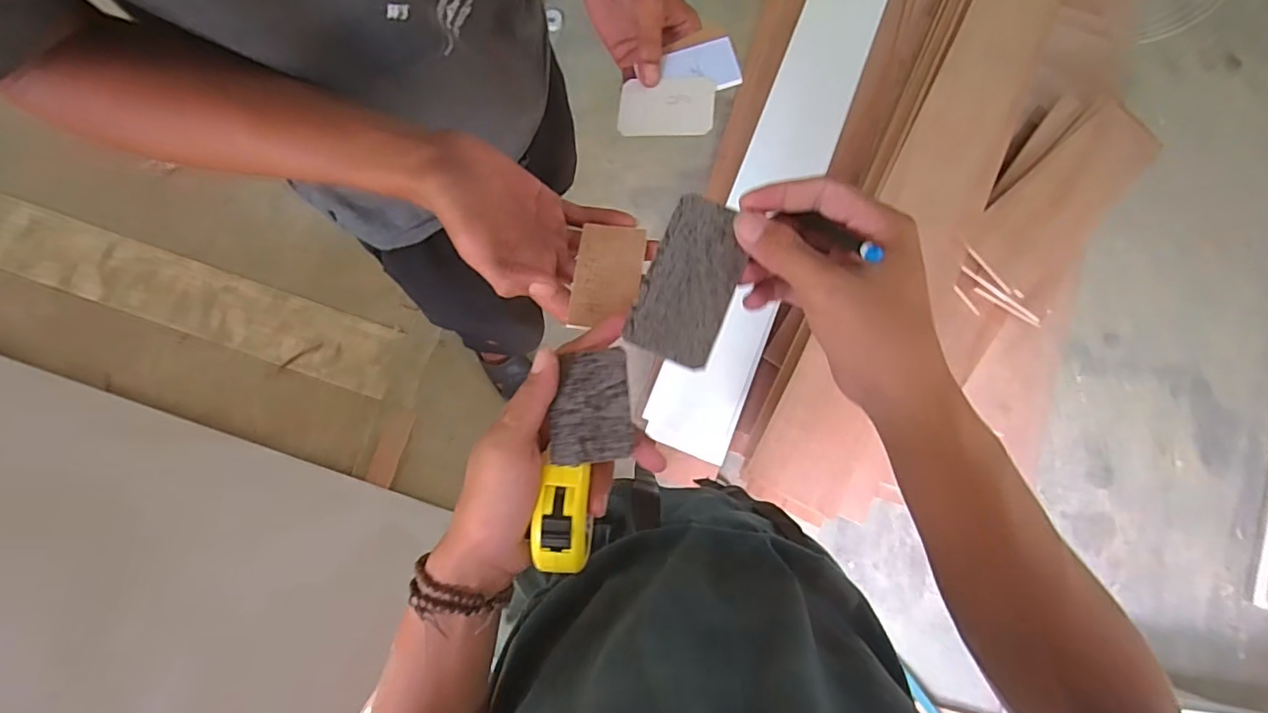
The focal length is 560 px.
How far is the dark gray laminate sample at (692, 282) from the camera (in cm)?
30.9
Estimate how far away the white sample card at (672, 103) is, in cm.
45.3
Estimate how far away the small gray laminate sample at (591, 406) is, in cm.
32.1
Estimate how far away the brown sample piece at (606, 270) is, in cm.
37.1
